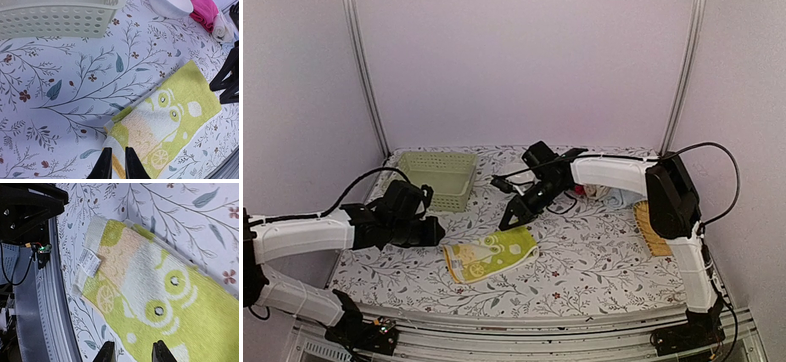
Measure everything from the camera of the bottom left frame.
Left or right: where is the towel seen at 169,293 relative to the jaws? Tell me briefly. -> Right.
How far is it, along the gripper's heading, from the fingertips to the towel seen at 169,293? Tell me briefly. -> Approximately 6.6 cm.
